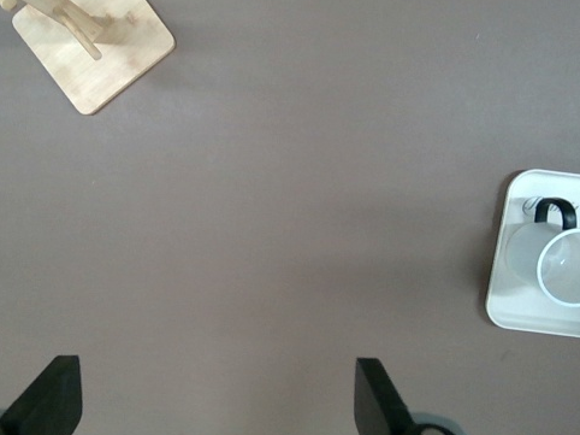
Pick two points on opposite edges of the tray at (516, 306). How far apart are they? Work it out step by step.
Real size ≈ 22.3 cm
Opposite edges: (555, 334), (574, 174)
Apparent size = sqrt((574 - 555)^2 + (334 - 174)^2) = 161 px
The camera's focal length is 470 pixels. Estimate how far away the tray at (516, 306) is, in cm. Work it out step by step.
Distance = focal length * real size / apparent size = 470 * 22.3 / 161 = 65.1 cm
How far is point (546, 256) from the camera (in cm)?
63.2
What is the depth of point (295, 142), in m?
0.63
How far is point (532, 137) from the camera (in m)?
0.62
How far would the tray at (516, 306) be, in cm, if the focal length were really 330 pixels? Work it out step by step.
Distance = focal length * real size / apparent size = 330 * 22.3 / 161 = 45.7 cm
